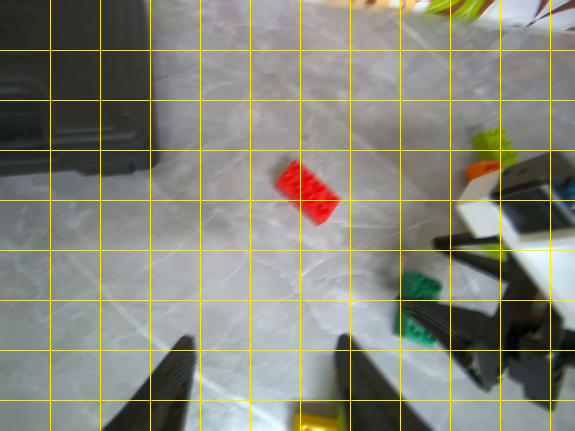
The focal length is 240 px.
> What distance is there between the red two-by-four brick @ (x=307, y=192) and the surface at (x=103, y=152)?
About 0.184 meters, straight-line.
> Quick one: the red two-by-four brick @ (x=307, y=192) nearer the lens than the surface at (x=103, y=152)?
Nope
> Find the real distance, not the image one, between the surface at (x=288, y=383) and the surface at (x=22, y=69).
About 0.322 meters apart.
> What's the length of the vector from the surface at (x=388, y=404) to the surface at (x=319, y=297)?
Straight line: 0.191 meters.
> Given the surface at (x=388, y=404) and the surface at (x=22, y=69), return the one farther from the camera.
The surface at (x=22, y=69).
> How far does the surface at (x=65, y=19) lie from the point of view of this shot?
Maybe 0.175 meters.
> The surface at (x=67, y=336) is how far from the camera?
0.186 meters.
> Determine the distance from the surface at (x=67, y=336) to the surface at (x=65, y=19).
approx 0.242 meters
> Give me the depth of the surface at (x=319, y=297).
0.254 meters from the camera.
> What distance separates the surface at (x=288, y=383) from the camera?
It's 0.228 meters away.
